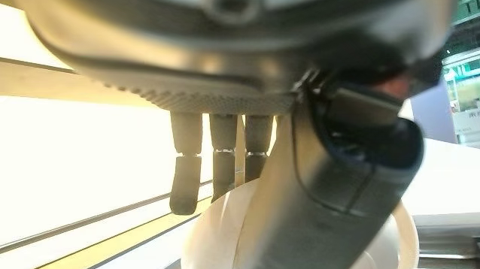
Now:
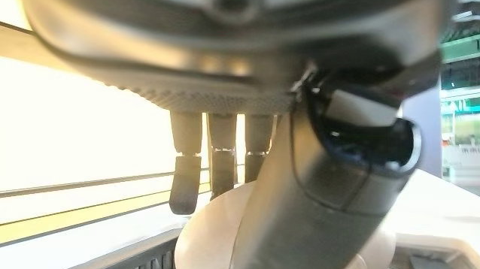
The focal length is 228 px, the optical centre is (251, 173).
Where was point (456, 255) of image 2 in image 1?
out of view
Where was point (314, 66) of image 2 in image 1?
on the gripper
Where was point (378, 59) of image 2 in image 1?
on the gripper
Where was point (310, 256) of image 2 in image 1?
on the gripper
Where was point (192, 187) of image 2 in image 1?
moved
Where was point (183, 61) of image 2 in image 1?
on the gripper
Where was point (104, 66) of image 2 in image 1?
on the gripper
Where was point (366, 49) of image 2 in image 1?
on the gripper
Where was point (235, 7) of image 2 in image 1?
on the gripper
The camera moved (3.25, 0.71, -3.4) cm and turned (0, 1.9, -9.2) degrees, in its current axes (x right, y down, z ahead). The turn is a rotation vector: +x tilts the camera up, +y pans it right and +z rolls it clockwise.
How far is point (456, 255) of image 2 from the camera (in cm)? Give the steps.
Same point in image 1: out of view, so can't triangulate
Depth ≈ 26.1 cm
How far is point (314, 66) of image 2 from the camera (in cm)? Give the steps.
Same point in image 1: it moves with the camera, so can't triangulate
Depth ≈ 5.4 cm
